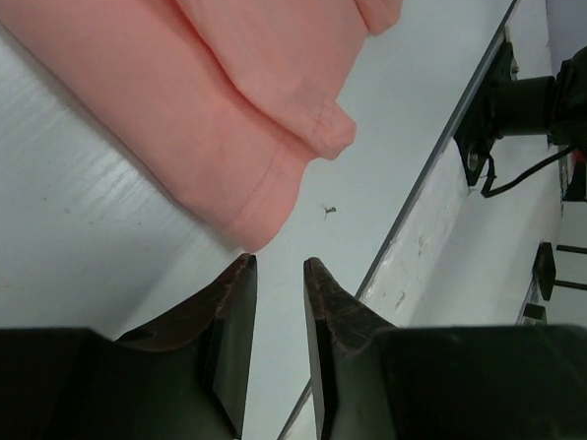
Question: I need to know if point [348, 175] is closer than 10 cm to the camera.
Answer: No.

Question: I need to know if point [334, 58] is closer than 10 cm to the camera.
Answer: No.

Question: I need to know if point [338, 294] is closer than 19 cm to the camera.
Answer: Yes.

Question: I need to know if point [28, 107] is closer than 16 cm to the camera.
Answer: Yes.

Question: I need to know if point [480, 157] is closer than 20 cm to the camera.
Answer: No.

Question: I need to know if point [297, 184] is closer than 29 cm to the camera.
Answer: Yes.

